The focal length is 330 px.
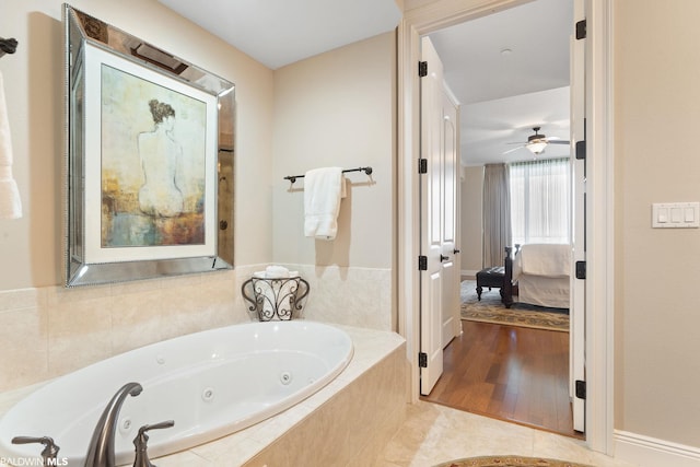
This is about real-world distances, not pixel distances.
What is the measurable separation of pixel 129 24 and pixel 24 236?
1.09 metres

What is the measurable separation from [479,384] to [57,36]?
9.74 feet

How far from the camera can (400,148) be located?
205 centimetres

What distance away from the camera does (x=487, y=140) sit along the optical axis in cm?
558

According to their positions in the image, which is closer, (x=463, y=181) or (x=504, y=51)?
(x=504, y=51)

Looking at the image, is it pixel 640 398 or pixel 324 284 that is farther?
pixel 324 284

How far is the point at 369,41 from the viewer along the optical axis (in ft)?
6.88

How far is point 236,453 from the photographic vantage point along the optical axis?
0.87 meters

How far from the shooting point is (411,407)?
79.6 inches

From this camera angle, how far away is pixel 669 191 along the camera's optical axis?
4.72 ft

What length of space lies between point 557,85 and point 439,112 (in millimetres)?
1568

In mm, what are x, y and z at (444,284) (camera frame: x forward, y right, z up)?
(2896, 823, -447)

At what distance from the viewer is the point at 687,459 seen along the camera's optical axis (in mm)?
1411

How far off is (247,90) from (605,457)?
2.84m

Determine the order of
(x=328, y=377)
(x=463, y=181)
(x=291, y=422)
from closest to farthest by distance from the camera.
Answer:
(x=291, y=422)
(x=328, y=377)
(x=463, y=181)

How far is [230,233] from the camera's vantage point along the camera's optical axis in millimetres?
2113

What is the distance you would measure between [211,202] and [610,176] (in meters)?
2.07

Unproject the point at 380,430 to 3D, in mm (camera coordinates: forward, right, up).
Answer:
(1546, 140, -914)

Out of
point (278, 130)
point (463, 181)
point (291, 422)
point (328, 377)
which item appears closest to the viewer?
point (291, 422)

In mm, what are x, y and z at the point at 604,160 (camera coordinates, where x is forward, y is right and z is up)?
(1540, 1176, 339)

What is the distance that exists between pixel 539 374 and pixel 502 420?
2.68 ft

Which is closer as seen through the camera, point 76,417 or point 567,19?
point 76,417

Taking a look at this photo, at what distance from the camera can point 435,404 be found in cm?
205
